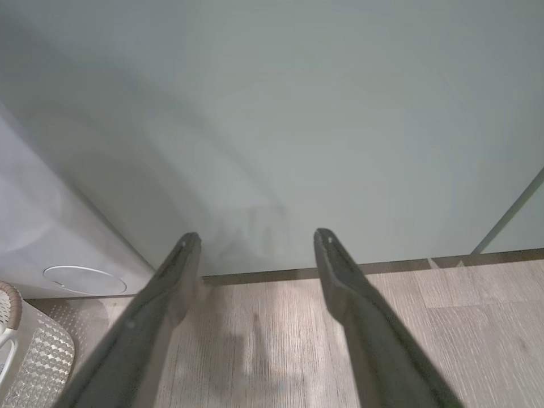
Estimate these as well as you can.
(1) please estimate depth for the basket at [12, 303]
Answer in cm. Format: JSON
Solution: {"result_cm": 30.6}
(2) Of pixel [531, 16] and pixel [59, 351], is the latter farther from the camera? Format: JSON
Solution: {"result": true}
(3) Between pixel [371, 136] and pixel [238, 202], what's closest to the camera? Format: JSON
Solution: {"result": "pixel [371, 136]"}
